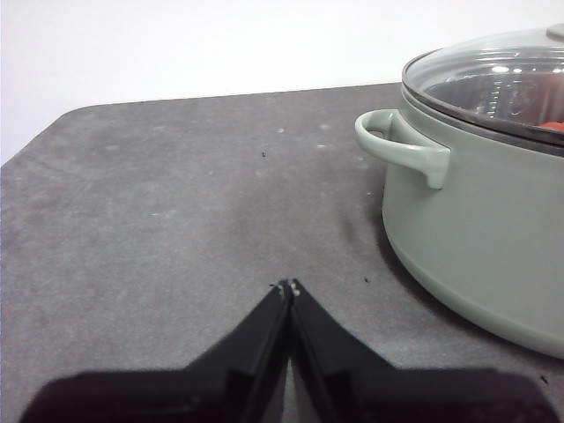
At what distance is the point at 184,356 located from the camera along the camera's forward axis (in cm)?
25.9

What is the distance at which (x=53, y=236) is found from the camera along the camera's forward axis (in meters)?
0.382

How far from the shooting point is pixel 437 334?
26.3cm

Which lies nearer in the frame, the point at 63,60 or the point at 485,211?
the point at 485,211

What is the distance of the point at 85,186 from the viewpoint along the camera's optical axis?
18.39 inches

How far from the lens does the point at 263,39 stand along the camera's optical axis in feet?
2.337

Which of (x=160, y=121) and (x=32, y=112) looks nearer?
(x=160, y=121)

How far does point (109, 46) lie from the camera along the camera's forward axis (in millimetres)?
694

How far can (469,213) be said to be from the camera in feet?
0.736

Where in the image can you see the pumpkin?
(552, 126)

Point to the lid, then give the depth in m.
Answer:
(493, 80), 0.338 m

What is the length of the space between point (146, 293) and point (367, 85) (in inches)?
23.12

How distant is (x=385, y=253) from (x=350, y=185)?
12.0 cm

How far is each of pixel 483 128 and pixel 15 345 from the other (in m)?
0.321

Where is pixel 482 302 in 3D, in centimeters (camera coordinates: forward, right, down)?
(23.9, 11.5, 5.4)

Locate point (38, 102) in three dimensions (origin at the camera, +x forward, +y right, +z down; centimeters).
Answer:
(72.9, -45.4, -19.9)

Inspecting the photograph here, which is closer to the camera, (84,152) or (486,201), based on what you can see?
(486,201)

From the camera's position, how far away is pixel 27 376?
0.251m

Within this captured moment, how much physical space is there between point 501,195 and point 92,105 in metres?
0.742

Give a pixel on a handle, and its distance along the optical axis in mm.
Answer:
[402, 146], 228 mm
